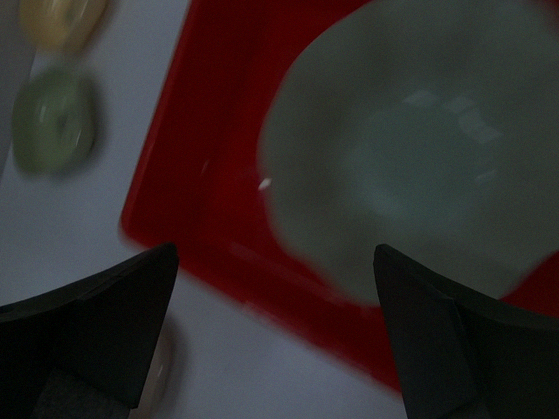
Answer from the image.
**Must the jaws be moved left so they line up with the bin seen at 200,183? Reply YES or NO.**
YES

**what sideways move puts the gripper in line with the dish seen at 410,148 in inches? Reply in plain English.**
It comes to 4.2 inches right.

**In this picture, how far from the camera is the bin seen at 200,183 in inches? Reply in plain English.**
14.8 inches.

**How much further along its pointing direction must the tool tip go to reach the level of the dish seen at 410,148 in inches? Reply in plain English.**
Estimated 5.4 inches.

